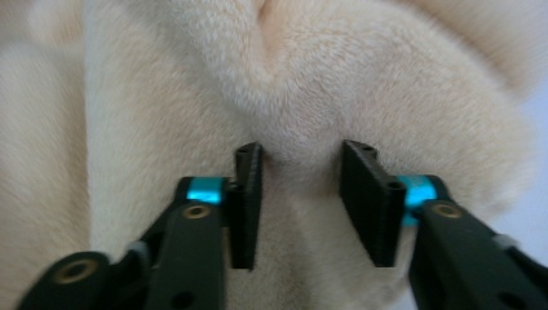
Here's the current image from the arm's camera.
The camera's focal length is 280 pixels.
- distance from camera to point (321, 175)?
- That's 11.4 cm.
- How far is point (414, 147) from where the picture was taken?
- I'd estimate 10.6 cm.
- Which is farther away in this picture, point (145, 109) or point (511, 51)?
- I think point (511, 51).
- Please report the distance between the lens and point (517, 142).
- I'd say 10.2 cm.
- How far is point (145, 215) from me, looking through this camera?
- Roughly 9.6 cm.
- Not the pixel distance, the real one: how far is point (321, 175) from point (517, 142)?
- About 7.2 cm, straight-line.
- How much distance separates the camera from point (91, 52)?
- Looks like 11.3 cm.
- What's the length of the vector from point (511, 51) to point (145, 109)?
- Roughly 16.1 cm.
